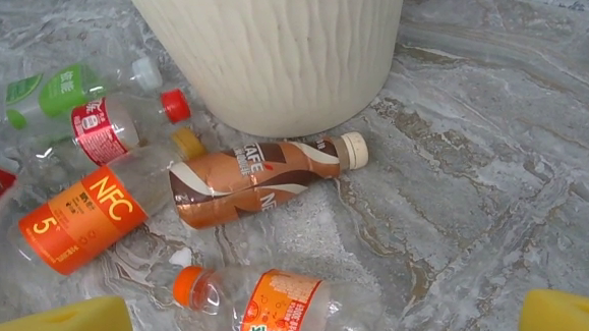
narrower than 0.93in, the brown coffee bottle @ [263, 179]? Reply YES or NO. NO
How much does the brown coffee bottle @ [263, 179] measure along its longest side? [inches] I'd say 6.4in.
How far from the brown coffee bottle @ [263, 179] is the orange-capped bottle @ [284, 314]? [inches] approx 4.1in
